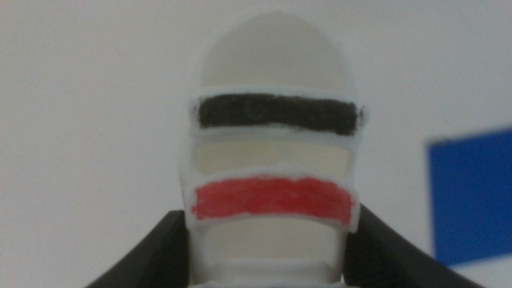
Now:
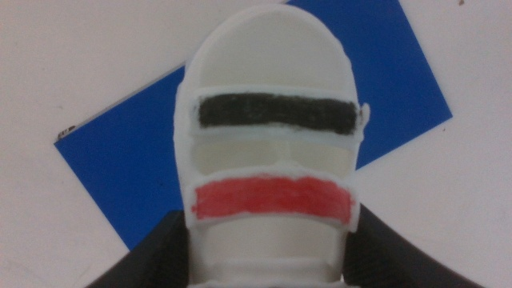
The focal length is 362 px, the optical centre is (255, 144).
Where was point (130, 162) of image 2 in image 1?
[479, 178]
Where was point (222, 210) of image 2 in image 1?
moved
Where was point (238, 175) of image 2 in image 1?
moved
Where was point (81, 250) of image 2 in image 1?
[409, 232]
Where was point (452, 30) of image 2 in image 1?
out of view
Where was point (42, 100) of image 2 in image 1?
[446, 111]
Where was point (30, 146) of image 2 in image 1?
[419, 142]
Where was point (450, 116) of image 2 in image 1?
out of view
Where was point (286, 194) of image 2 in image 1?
moved
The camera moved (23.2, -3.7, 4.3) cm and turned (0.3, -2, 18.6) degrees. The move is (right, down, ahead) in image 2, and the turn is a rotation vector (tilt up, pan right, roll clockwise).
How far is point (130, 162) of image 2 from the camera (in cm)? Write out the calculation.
Same point in image 1: (479, 178)
Lens distortion: small
Corrected for the turn = (479, 178) rotated by (-0.3, 2, -18.6) degrees = (496, 104)
Parallax in x = 496 − 130 = 366 px
Pixels from centre = 496 − 255 = 241 px
Depth = (focal length × move right − pixels from centre × move ahead) / parallax = (362 × 23.2 − 241 × 4.3) / 366 = (8398.4 − 1036.3) / 366 = 7362.1 / 366 = 20.1 cm
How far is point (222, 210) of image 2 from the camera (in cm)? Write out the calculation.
Same point in image 1: it moved, so can't triangulate
Depth ≈ 9.1 cm
